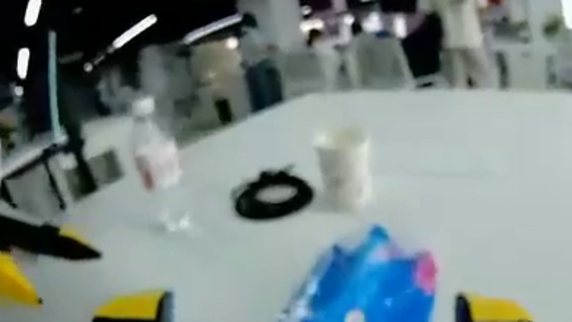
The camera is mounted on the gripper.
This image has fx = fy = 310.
Please check if the cup at (347, 174)'s width goes beyond 3 inches. Format: JSON -> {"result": false}
How far into the scene is the cup at (347, 174), counting from the camera (inches)? Format: JSON -> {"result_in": 13.5}
How much is the distance from the bottle at (155, 150) to the cup at (347, 174) (inches)? Format: JSON -> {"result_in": 9.1}
please estimate depth for the bottle at (155, 150)
Report lengths in inches. Format: JSON -> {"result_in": 13.6}
